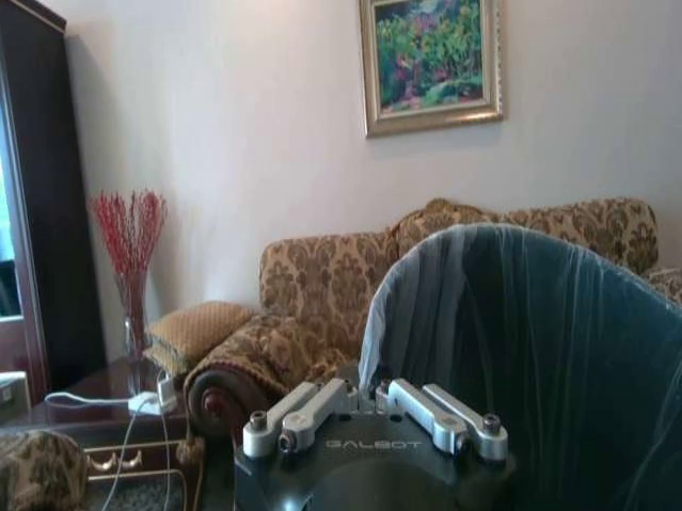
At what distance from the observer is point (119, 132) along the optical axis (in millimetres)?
2198

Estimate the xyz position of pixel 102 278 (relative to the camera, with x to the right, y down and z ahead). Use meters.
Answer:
(-1.559, 0.115, 2.273)

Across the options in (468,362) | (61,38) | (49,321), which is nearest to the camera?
(468,362)

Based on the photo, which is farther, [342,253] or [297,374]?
[342,253]

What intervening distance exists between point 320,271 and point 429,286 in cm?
160.4

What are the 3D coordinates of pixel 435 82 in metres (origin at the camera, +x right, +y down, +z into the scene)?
(0.560, -0.768, 2.043)

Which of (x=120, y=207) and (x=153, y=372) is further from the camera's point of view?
(x=120, y=207)

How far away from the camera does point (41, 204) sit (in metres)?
1.919

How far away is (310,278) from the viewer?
183.2 cm

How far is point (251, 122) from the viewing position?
2134 millimetres

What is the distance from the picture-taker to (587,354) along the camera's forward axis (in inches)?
9.28

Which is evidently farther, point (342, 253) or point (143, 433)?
point (342, 253)

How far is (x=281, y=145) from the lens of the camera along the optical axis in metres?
2.128

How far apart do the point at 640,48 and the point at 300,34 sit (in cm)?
195.4

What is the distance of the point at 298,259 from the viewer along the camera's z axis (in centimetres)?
184.9

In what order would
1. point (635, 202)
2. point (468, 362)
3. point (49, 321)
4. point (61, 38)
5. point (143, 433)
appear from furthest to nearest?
point (61, 38)
point (49, 321)
point (635, 202)
point (143, 433)
point (468, 362)

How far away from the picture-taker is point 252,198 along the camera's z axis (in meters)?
2.158

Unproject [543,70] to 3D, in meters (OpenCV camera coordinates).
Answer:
(1.178, -0.806, 1.997)

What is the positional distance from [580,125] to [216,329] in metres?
2.206

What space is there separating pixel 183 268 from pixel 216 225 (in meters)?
0.303

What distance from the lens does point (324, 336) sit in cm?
178.5

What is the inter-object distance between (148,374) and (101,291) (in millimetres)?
797

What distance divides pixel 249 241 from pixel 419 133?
115.5 cm
